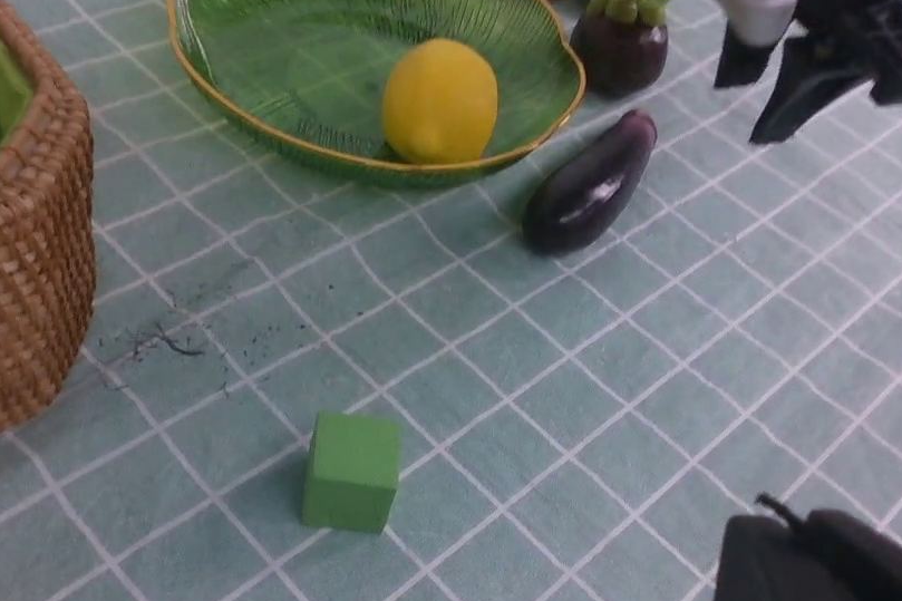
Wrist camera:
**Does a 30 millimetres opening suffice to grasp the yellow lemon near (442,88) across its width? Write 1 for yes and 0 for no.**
0

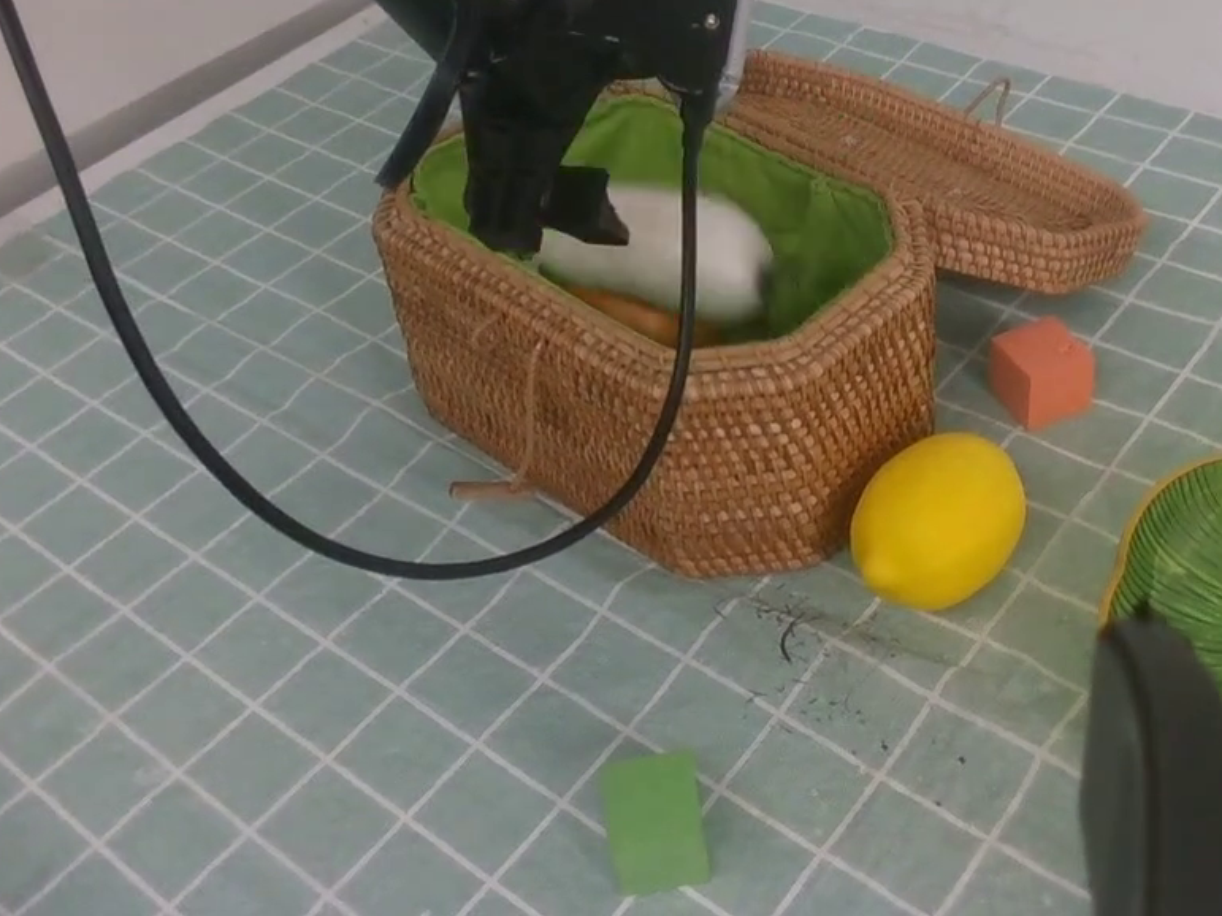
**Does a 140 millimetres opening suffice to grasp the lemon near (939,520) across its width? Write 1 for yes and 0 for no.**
1

